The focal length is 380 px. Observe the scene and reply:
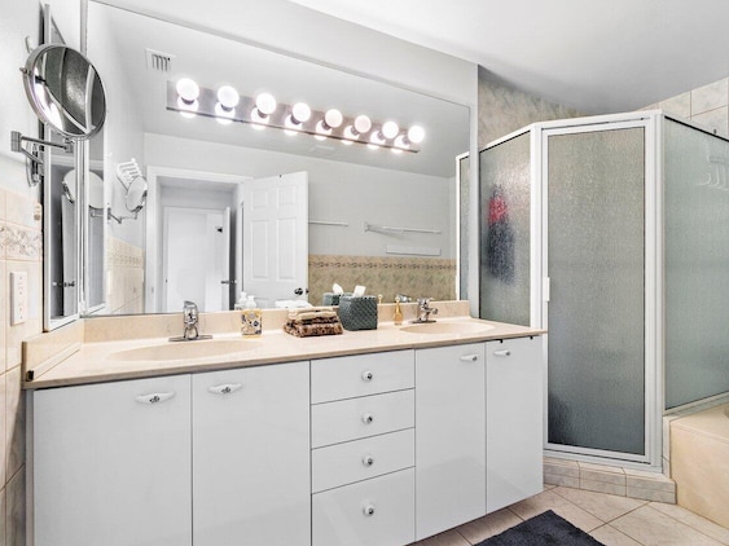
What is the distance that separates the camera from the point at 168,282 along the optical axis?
1604mm

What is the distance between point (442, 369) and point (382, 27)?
1.78 m

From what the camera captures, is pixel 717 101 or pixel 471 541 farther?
pixel 717 101

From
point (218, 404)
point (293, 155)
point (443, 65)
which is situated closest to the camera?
point (218, 404)

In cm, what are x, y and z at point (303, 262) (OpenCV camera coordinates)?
(-30, -5, 187)

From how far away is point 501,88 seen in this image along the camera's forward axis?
2517mm

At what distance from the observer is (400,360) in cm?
140

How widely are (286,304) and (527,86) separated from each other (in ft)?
7.19

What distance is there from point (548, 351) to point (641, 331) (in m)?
0.46

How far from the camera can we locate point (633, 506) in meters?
1.75

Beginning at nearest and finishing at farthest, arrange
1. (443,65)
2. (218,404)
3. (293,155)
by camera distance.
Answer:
(218,404), (293,155), (443,65)

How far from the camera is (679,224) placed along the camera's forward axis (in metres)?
1.97

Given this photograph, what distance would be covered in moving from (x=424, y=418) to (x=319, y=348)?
0.50 metres

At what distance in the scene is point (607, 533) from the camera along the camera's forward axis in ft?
5.12

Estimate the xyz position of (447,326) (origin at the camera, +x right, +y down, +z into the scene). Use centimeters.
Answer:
(45, 29, 202)

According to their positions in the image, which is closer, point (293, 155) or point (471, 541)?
point (471, 541)

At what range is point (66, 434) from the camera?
0.99m

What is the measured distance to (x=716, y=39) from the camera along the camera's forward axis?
1.98m

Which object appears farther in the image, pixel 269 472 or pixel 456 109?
pixel 456 109

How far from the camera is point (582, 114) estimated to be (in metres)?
2.90

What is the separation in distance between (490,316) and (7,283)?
2144mm

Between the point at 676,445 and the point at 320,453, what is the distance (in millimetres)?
1785

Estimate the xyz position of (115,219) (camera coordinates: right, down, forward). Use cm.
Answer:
(-97, -21, 152)
